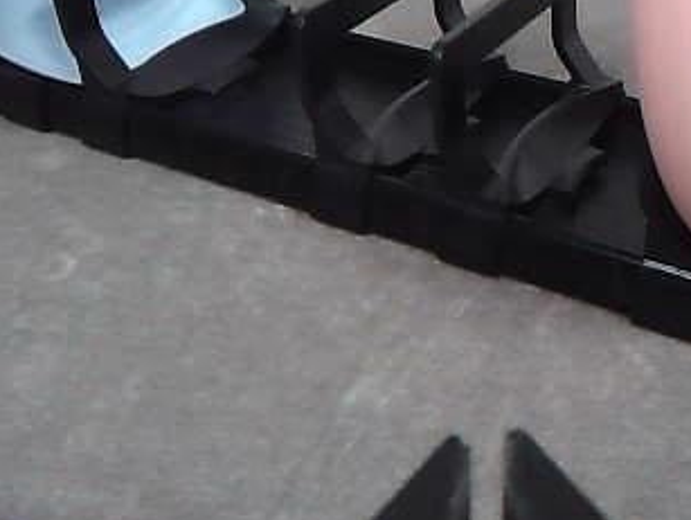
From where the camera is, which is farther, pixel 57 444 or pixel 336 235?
pixel 336 235

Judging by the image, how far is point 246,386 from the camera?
1.016 feet

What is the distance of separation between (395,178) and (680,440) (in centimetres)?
13.3

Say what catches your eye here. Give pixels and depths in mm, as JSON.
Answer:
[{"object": "rack", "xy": [489, 174], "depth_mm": 346}]

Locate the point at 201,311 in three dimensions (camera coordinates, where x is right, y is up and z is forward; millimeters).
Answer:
(-46, -17, 340)

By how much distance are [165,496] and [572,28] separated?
24.0 centimetres

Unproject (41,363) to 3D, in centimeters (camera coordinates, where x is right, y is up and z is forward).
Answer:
(-9.1, -3.1, 32.6)

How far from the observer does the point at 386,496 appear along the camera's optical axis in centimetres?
27.0

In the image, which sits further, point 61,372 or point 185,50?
point 185,50

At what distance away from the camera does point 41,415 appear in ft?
1.007

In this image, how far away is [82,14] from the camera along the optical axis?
0.413 metres

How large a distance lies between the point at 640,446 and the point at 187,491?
0.401 ft

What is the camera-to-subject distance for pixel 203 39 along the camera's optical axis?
0.463 metres

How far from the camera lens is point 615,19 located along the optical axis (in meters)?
0.515

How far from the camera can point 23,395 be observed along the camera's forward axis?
0.315 meters

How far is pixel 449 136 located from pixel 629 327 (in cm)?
8.6

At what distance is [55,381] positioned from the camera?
1.045ft
